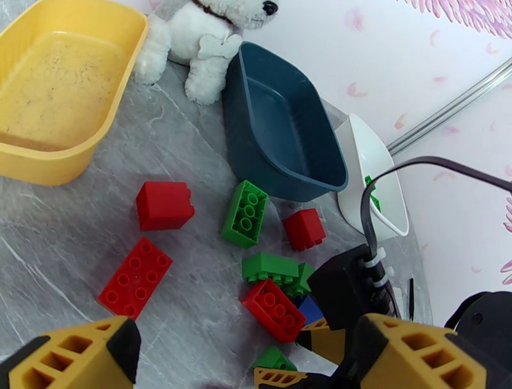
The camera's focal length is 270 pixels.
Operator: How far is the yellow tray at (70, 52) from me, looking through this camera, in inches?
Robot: That's 9.1 inches.
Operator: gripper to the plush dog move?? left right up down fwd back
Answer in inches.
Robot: Move 2.2 inches left, 5.2 inches up and 9.6 inches forward.
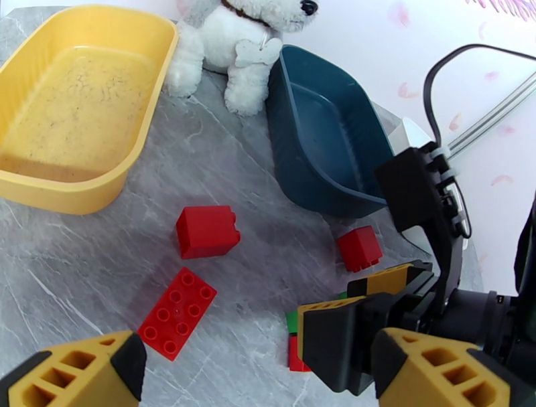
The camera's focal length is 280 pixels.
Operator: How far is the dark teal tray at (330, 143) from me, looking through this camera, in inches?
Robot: That's 15.0 inches.
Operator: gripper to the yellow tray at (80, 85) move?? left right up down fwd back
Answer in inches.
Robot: Move 7.7 inches left, 3.8 inches up and 8.3 inches forward.
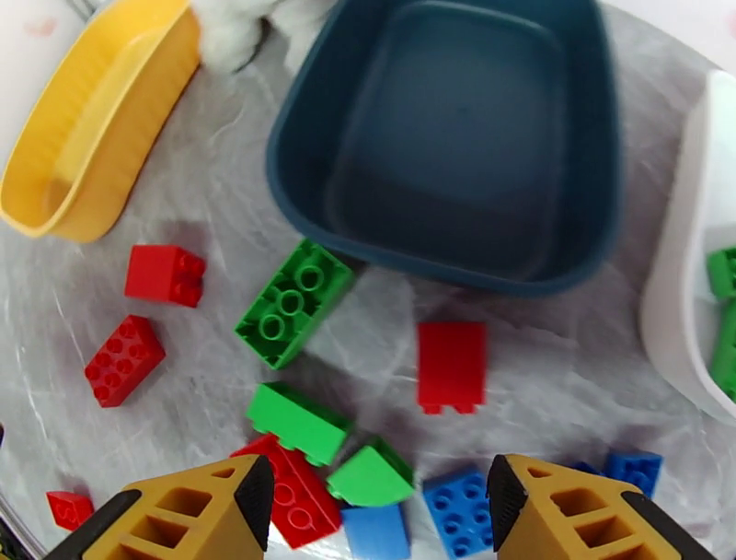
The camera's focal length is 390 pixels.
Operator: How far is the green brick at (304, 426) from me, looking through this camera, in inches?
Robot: That's 6.8 inches.
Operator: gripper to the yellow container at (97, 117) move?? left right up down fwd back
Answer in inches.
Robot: Move 10.7 inches left, 4.0 inches up and 10.0 inches forward.
